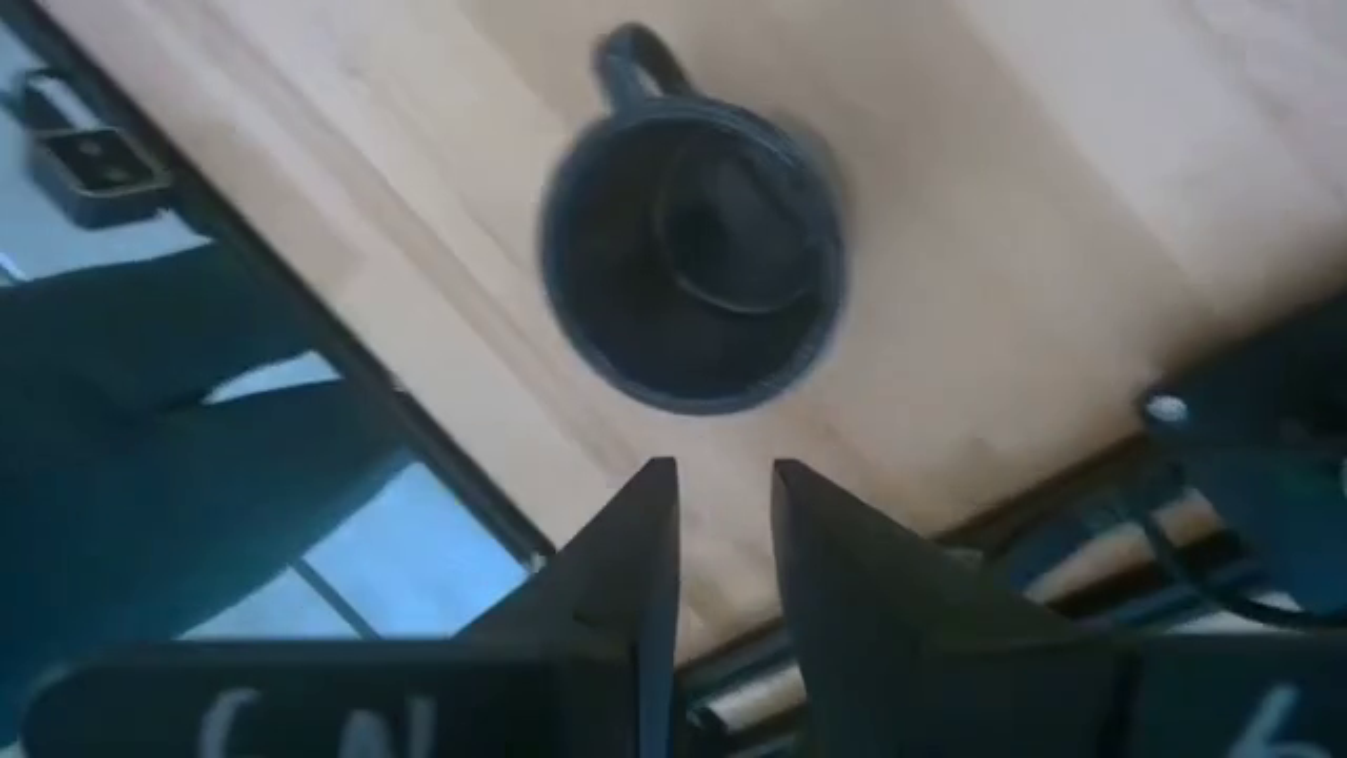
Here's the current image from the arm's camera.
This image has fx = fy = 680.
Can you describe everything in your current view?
A dark mug with a handle stands on a light wooden tabletop, seen from above. Two dark gripper fingers with pale markings reach in from the bottom. Past the table's edges there are dark shapes over a pale blue floor on the left, and dark equipment with a cable on the right.
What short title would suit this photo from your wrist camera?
Gripper above a wooden table
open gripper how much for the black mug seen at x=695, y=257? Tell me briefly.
Looks like 10.1 centimetres.
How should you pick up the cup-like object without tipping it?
Grip its rim or handle gently, keeping it upright.
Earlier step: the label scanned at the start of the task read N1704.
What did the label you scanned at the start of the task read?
The label read N1704.
